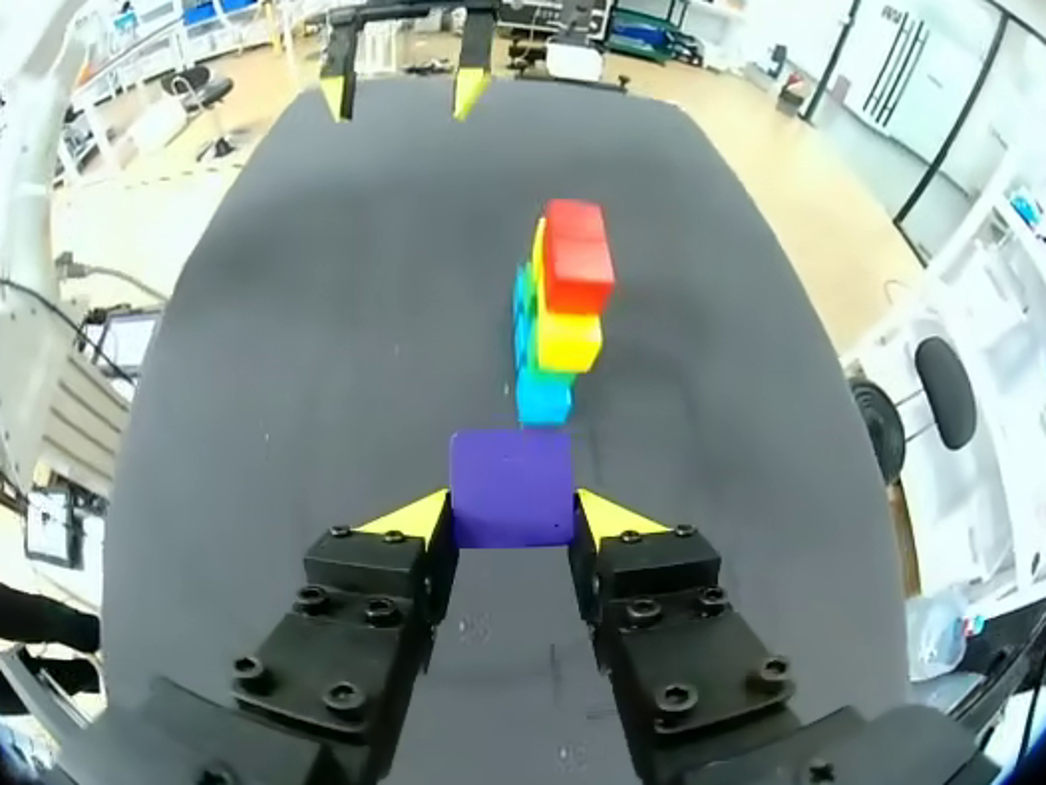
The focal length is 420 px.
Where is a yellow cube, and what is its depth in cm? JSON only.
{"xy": [569, 338], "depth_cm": 22.0}
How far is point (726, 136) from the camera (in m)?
2.414
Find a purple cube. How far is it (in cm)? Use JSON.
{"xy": [512, 487], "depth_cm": 9.5}
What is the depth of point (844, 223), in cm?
207.5
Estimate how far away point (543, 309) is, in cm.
22.9
